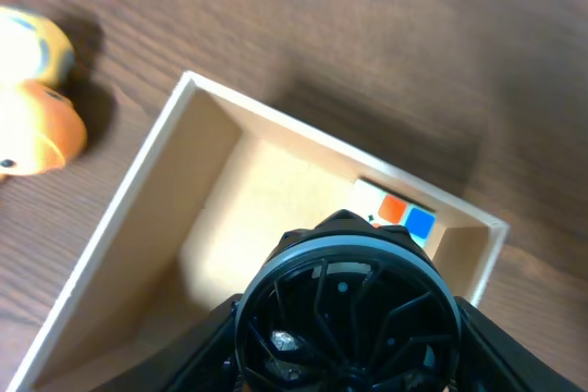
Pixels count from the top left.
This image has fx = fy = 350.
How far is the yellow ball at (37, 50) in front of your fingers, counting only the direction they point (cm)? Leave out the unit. 19.1
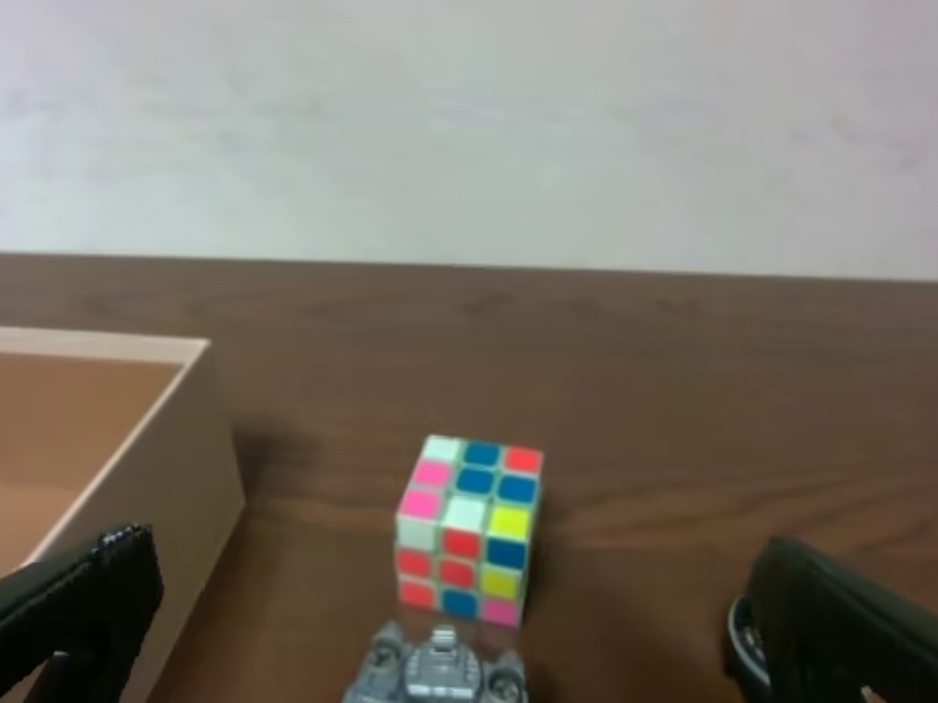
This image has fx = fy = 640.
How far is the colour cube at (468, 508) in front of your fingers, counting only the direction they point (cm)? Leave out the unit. 13.9
